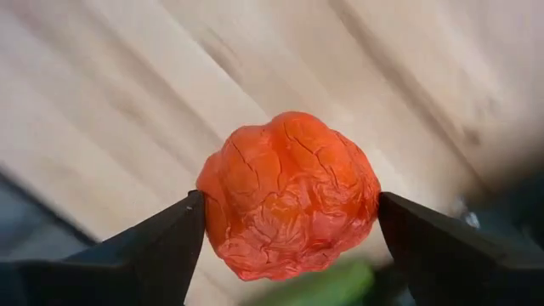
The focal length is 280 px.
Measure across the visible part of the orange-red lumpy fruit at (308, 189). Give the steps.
Actual size: about 6.7 cm
Endpoints: (206, 224), (371, 168)
Size in pixels = sqrt((371 - 206)^2 + (224 - 168)^2) = 174 px
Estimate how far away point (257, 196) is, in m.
0.094
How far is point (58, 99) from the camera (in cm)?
24.0
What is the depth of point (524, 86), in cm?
19.6
